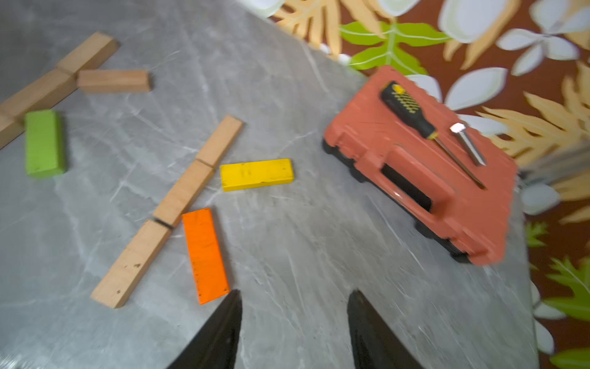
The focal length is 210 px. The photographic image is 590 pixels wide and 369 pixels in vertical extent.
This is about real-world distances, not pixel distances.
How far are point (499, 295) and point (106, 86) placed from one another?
23.71 inches

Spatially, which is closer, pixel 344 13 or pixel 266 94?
pixel 266 94

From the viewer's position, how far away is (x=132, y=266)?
200 mm

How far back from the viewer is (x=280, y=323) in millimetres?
223

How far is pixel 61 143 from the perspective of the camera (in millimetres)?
234

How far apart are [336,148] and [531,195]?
47.5cm

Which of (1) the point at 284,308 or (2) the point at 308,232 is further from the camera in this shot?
(2) the point at 308,232

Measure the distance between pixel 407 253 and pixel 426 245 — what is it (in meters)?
0.037

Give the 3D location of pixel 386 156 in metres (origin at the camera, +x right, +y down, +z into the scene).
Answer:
(0.121, -0.033, 0.270)

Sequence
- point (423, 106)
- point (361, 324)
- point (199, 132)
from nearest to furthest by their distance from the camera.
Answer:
point (361, 324)
point (199, 132)
point (423, 106)

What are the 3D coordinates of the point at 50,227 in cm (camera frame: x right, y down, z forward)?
(-24.5, 4.1, 20.8)

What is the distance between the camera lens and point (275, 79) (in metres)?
0.358

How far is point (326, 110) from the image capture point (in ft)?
1.176

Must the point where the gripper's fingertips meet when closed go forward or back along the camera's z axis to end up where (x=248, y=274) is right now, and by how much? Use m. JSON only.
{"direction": "forward", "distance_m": 0.139}

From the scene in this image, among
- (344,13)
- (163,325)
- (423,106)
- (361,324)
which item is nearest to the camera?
(361,324)

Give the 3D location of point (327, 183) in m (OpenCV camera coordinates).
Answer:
(0.050, -0.001, 0.303)

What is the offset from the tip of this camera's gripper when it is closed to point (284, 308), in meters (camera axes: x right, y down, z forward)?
(-0.011, 0.078, 0.134)

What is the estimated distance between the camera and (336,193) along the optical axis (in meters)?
0.300

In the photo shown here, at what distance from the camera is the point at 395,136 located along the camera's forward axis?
287 mm

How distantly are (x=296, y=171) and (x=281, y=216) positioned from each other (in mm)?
66

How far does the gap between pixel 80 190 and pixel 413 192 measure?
41.0 centimetres

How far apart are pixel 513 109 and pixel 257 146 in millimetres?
475

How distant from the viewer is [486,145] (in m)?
0.324

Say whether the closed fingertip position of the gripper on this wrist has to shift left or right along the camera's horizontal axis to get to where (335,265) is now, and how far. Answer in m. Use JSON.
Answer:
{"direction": "right", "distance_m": 0.052}

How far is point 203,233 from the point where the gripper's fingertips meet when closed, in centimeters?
16.5

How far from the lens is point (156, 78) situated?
0.996ft

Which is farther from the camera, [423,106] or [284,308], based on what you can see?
[423,106]
